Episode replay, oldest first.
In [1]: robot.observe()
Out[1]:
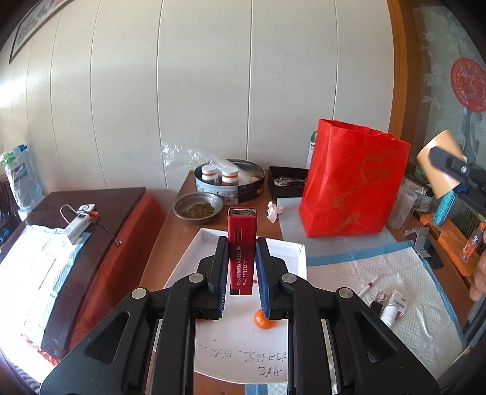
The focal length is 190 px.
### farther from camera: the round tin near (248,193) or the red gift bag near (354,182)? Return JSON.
{"result": "round tin"}

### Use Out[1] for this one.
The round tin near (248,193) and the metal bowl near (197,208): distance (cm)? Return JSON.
{"result_cm": 17.2}

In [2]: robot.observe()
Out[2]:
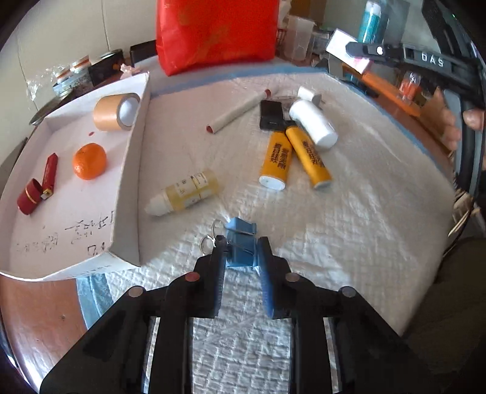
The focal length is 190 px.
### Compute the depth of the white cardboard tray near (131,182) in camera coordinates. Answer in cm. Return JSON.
{"result_cm": 13.2}

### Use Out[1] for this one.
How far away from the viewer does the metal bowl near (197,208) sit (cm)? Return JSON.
{"result_cm": 58.6}

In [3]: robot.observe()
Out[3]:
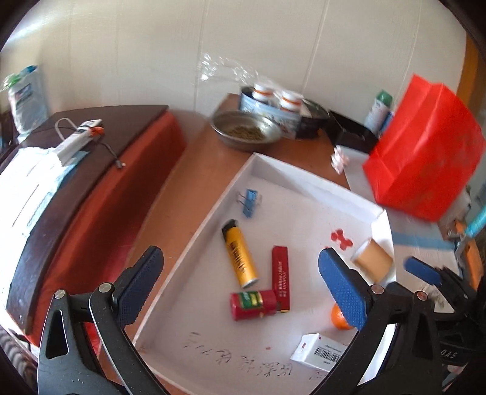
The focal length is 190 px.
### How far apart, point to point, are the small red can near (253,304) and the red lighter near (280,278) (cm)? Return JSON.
{"result_cm": 4.8}

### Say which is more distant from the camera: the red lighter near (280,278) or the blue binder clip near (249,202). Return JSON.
{"result": "blue binder clip"}

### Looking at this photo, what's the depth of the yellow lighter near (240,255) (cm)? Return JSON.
{"result_cm": 19.0}

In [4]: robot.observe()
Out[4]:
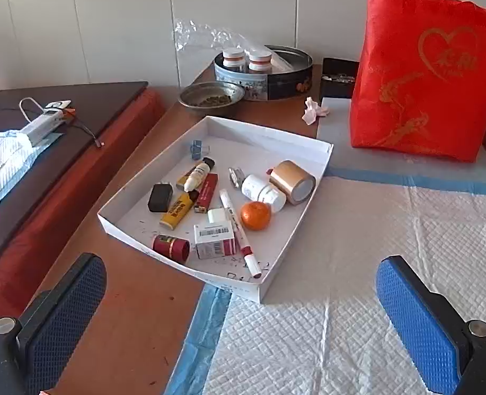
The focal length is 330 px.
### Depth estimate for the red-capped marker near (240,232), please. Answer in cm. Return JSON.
{"result_cm": 43.2}

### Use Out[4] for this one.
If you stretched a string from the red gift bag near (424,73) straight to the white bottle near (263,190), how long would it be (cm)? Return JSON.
{"result_cm": 32.9}

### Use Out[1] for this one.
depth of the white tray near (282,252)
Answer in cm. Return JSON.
{"result_cm": 42.5}

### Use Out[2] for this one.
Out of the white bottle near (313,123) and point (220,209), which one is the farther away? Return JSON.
{"result": "white bottle near (313,123)"}

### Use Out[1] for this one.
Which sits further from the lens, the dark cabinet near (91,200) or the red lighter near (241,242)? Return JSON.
{"result": "dark cabinet"}

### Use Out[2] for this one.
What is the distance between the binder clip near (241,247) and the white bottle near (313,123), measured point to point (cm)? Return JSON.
{"result_cm": 14.8}

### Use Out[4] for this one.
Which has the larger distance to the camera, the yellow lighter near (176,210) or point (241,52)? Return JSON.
{"result": "point (241,52)"}

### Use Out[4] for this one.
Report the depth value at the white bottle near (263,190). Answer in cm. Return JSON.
{"result_cm": 45.9}

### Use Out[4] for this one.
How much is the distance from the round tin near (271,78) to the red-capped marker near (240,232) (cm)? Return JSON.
{"result_cm": 42.8}

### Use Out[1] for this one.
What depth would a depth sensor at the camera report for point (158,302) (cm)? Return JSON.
{"result_cm": 6.3}

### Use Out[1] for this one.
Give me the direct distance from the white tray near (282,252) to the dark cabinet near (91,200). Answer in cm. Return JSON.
{"result_cm": 92.2}

